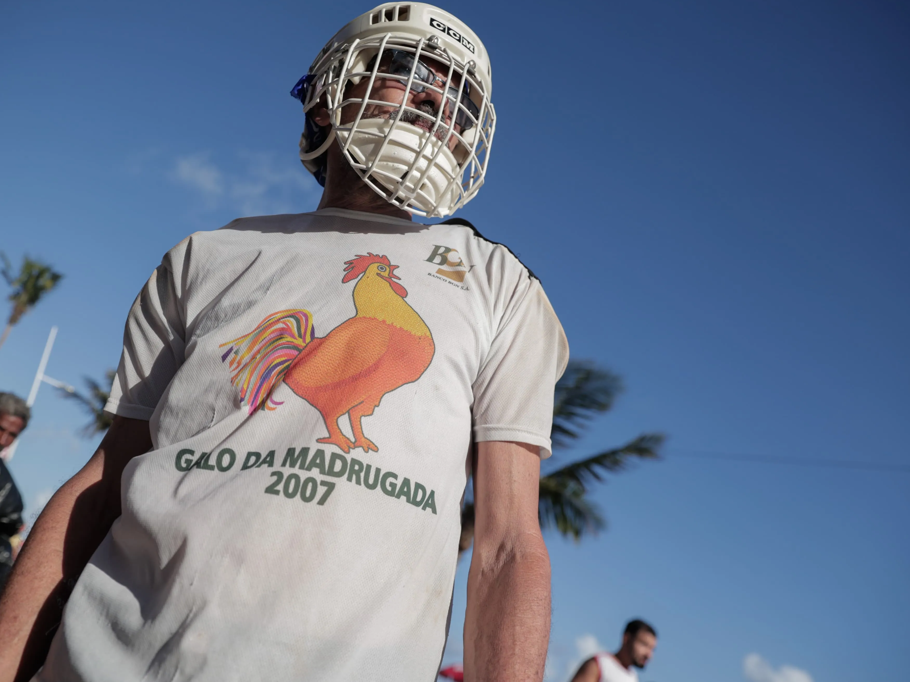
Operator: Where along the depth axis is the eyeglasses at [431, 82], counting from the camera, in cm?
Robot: 129.6 centimetres
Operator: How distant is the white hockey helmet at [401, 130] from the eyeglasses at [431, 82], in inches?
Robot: 4.8 inches
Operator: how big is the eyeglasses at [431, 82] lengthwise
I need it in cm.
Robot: 15.5 centimetres
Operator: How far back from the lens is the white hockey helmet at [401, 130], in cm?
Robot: 121.5 centimetres
